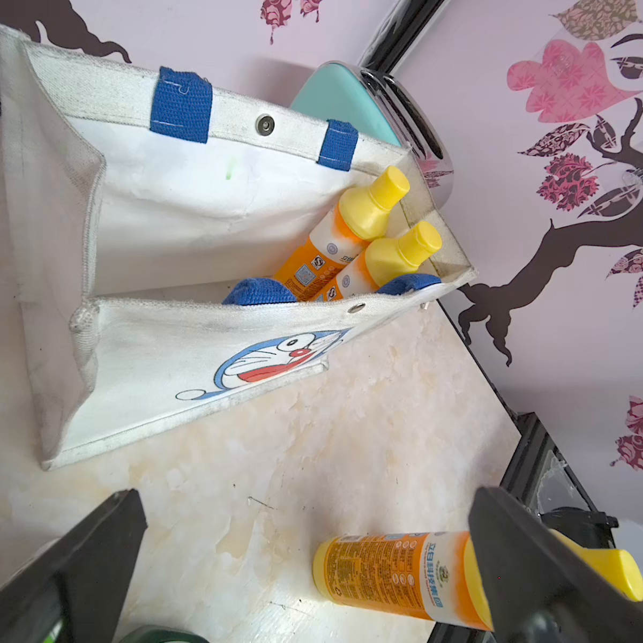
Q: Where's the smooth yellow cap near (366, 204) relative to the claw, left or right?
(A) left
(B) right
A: (B) right
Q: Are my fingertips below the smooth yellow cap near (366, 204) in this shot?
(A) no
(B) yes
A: (B) yes
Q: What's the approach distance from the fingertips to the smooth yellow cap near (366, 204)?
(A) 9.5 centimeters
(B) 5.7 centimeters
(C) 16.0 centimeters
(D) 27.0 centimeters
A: (D) 27.0 centimeters
